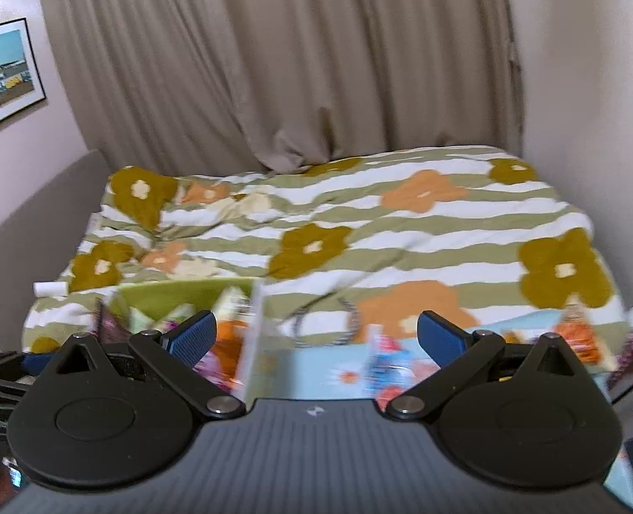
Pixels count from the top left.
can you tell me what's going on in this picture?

a black gripper with blue pads is held over a bed with flowery striped bedding, where a green-lined box of colourful packets, a light blue sheet and a few other bits are lying in front of a drawn taupe curtain.

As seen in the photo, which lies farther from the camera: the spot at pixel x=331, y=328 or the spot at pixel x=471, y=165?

the spot at pixel x=471, y=165

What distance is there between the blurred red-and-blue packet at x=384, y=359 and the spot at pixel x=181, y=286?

27.2 centimetres

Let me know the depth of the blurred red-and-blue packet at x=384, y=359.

29.5 centimetres

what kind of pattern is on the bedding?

it has green and white wavy stripes with big olive and orange flowers.

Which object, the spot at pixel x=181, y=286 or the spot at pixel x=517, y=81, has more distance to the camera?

the spot at pixel x=517, y=81

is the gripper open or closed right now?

it's open, with a wide gap between the two blue-tipped fingers.

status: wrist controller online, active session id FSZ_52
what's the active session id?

the active session id is FSZ_52.

